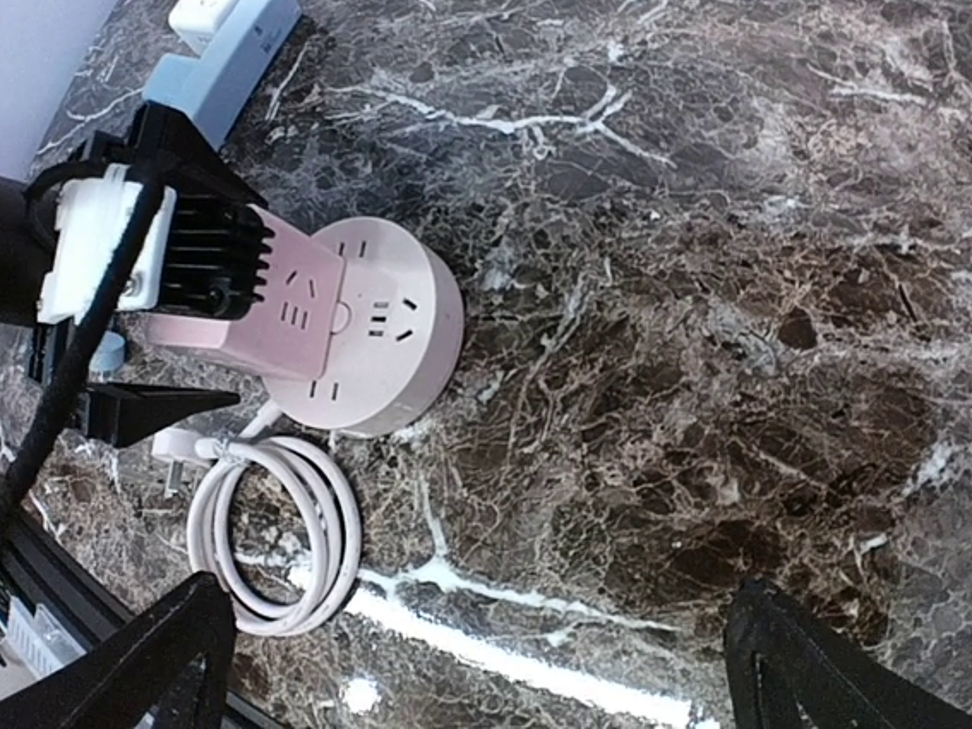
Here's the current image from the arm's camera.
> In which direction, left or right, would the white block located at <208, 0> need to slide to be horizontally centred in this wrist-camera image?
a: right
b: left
a: right
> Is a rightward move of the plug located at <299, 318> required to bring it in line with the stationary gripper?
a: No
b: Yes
b: Yes
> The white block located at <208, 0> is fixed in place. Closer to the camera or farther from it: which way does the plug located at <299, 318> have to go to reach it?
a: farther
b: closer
a: farther
